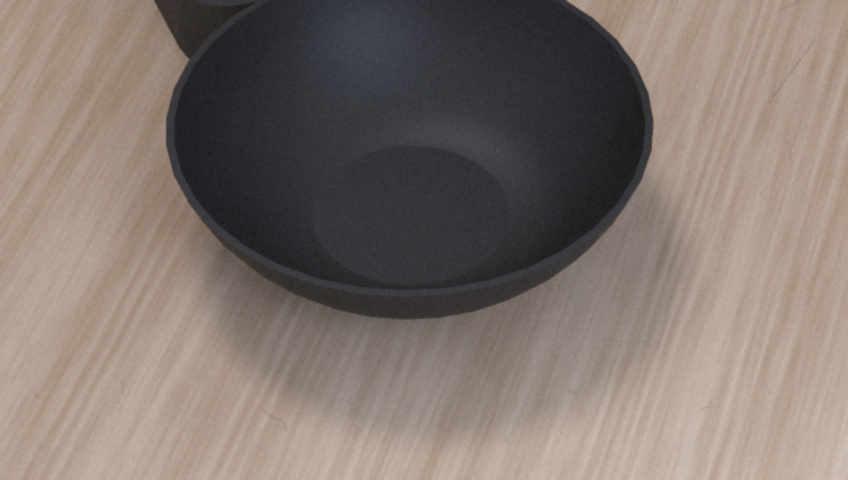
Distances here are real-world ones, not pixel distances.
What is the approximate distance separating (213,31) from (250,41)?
4.2 cm

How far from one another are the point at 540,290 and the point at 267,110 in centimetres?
12.7

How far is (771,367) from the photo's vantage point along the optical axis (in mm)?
953

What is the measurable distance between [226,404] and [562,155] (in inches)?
6.43

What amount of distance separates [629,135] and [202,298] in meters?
0.166

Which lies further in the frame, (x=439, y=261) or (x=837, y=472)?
(x=439, y=261)

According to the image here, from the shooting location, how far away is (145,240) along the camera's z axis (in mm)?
1000

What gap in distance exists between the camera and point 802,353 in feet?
3.142

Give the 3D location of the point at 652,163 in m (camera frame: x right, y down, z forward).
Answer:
(0.087, -0.029, 1.026)

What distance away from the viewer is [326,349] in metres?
0.961

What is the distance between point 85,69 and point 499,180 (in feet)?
0.577

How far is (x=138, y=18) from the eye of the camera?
1.088 metres

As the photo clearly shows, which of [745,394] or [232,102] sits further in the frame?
[232,102]

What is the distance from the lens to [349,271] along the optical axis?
0.982m

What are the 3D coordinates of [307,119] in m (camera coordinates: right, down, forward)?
(-0.044, -0.046, 1.026)

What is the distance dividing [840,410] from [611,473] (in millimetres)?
85

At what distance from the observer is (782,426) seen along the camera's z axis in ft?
3.064

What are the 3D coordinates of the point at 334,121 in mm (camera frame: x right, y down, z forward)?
(-34, -45, 1030)

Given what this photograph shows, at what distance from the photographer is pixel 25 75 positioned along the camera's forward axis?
3.492ft

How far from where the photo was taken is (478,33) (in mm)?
1032
